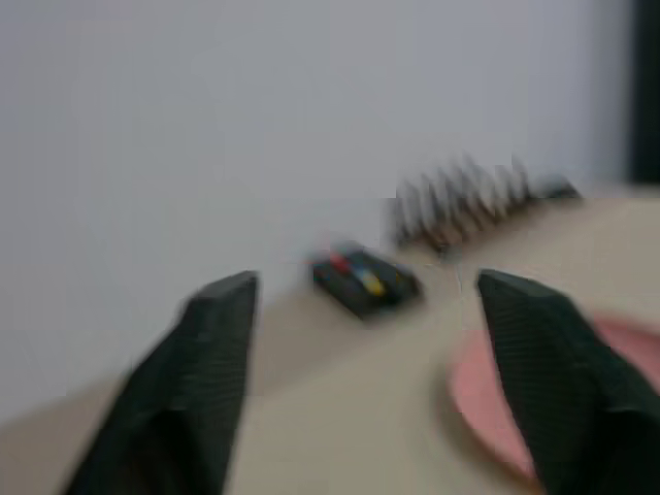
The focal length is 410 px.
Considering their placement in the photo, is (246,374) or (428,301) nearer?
(246,374)

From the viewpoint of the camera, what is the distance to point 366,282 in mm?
508

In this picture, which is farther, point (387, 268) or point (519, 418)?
point (387, 268)

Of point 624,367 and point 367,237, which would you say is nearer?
point 624,367

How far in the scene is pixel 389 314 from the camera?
1.600ft

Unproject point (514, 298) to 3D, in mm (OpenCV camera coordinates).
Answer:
(37, 10, 84)

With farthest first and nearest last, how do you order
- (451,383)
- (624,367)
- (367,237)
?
(367,237), (451,383), (624,367)

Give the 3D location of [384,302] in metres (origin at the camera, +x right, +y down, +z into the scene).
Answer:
(0.060, 0.064, 0.482)

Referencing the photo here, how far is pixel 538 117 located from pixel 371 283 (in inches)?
22.97

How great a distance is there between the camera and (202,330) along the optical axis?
6.9cm

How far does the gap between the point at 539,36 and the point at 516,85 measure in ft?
0.37

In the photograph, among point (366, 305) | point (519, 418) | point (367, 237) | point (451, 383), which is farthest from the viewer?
point (367, 237)

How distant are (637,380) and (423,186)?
657mm

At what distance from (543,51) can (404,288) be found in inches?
25.30

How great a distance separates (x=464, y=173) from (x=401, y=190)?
5.93 inches

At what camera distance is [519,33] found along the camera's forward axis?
0.77 meters

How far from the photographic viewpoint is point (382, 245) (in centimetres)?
67.0

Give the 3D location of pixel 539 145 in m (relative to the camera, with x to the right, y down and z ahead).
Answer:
(0.429, -0.215, 0.840)

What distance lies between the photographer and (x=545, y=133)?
841 millimetres

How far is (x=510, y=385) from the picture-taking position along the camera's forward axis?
88 mm

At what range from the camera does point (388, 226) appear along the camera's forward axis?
0.67m

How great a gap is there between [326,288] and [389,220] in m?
0.17

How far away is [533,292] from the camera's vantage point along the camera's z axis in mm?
80
